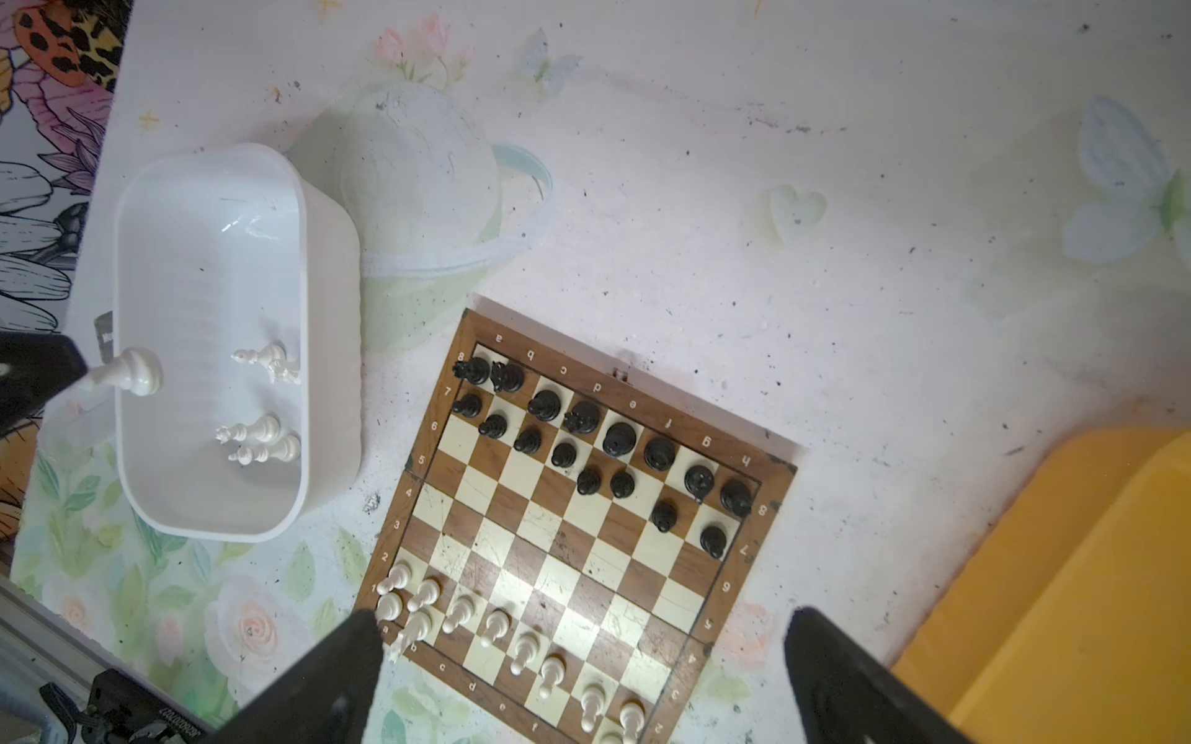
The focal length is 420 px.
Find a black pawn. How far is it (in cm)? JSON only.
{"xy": [713, 540], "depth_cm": 25.7}
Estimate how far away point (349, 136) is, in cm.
32.8
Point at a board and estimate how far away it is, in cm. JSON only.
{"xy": [622, 597], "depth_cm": 27.4}
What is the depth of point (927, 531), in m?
0.251
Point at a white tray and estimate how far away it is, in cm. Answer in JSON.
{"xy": [237, 249], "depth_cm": 34.8}
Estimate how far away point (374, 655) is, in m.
0.088
